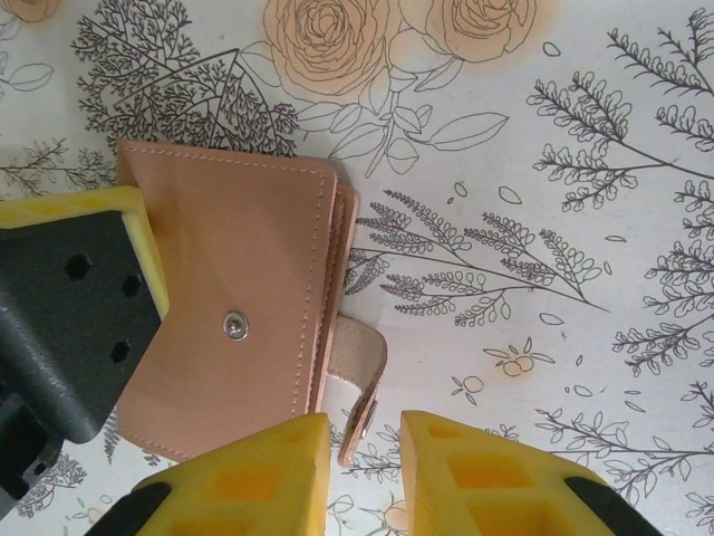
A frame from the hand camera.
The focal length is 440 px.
From the camera's viewpoint, should the snap strap at [359, 370] be moved right or left to close the sideways gap to the wallet at [245, 258]?
left
Which way, left or right in the camera's view, would the snap strap at [359, 370] move if kicked on the side turned away from the wallet at [245, 258]?
left
The flat pinkish-brown leather-look card holder at [240, 302] lands on which side, right or left, if the image is flipped top-to-bottom?
left
